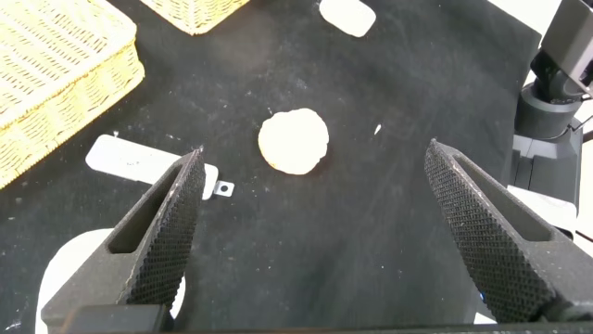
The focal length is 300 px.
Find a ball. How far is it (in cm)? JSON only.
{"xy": [292, 140], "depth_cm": 33.3}
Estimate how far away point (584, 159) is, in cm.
50.2
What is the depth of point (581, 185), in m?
0.474
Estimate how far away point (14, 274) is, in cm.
24.9
